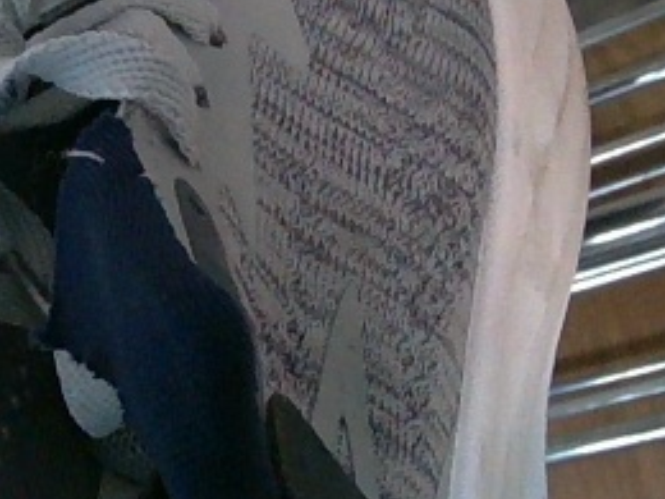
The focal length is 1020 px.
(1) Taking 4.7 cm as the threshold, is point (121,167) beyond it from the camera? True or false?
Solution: true
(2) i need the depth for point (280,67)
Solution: 13.7 cm
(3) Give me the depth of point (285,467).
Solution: 8.2 cm
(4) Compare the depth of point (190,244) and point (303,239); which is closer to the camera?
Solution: point (190,244)
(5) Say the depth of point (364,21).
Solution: 14.7 cm
